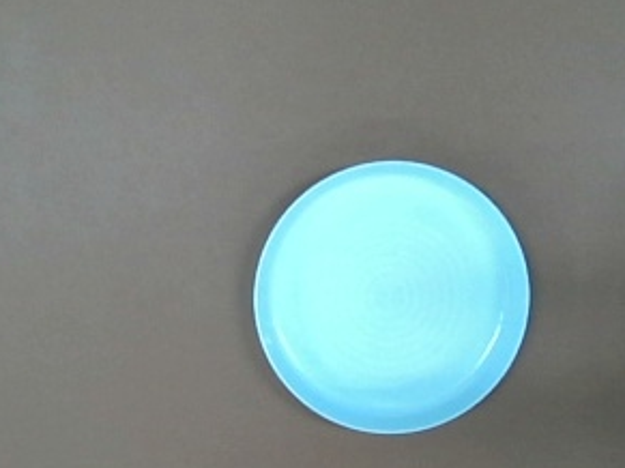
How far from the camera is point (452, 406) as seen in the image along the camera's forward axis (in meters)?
0.571

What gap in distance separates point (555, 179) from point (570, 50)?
0.283ft

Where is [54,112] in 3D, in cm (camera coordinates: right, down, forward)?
(-17.7, -8.2, 57.6)

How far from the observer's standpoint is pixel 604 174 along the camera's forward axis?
0.579 meters

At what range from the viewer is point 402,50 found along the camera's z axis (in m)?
0.576

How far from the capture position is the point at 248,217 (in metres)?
0.579

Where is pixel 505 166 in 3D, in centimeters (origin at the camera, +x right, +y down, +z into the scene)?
(13.2, -4.5, 57.9)

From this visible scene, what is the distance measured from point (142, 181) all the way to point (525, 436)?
32.3 cm

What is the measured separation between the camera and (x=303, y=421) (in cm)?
58.3

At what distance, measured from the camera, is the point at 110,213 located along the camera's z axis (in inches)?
22.76

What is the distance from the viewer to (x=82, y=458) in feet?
1.911

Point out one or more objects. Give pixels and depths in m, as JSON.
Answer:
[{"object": "blue plate", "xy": [391, 299], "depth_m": 0.576}]

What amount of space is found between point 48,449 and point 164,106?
257 mm

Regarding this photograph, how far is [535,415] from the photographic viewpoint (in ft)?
1.915

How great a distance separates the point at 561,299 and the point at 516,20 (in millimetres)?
192
